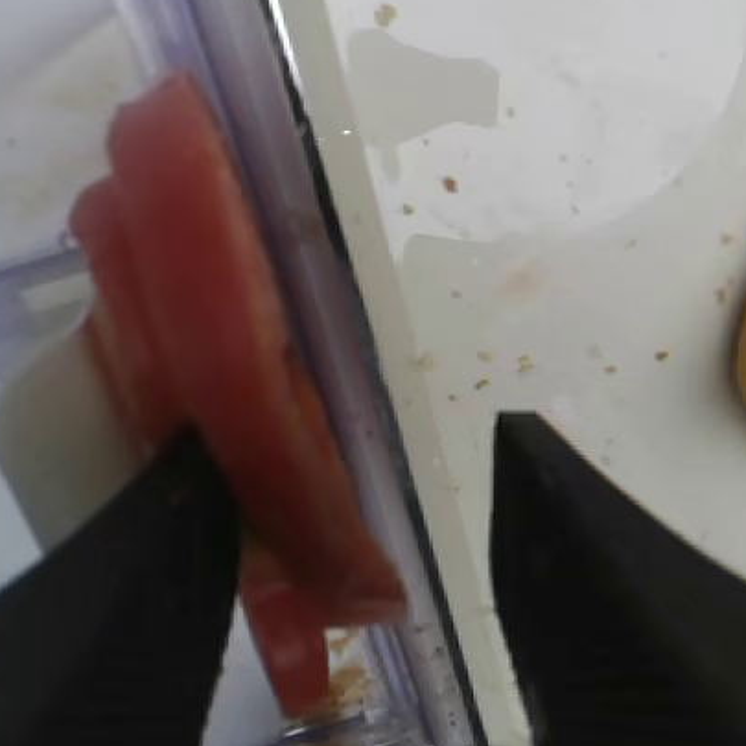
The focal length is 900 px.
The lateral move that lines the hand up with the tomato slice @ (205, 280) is 1.9 cm to the left.
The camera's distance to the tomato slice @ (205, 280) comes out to 10.6 cm.
